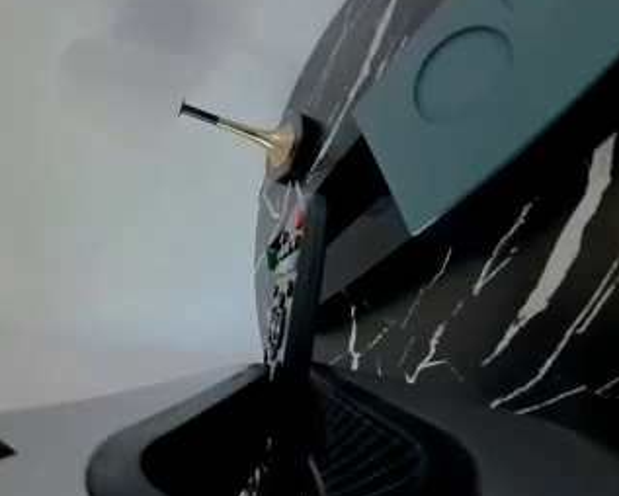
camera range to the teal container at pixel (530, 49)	13.0 cm
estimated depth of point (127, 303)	76.5 cm
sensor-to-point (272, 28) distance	48.0 cm
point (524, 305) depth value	18.3 cm
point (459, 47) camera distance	17.3 cm
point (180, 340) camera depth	92.3 cm
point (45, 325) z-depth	71.2 cm
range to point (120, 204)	58.9 cm
